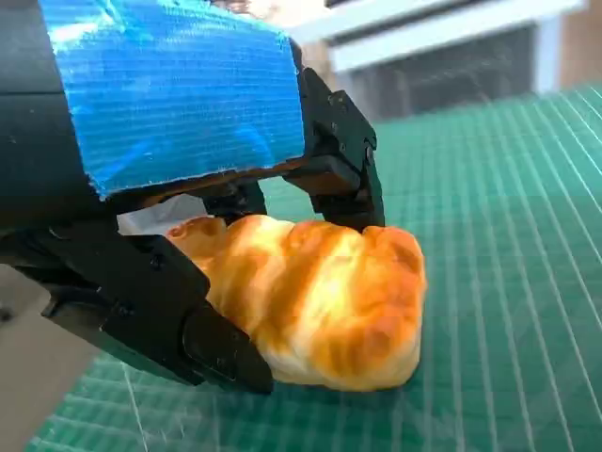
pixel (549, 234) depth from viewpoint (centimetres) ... 16.9
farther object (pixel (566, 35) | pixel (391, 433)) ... pixel (566, 35)
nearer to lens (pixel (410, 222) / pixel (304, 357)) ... pixel (304, 357)
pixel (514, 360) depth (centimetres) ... 12.6
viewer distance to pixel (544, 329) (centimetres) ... 13.2
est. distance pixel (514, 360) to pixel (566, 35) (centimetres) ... 94.4
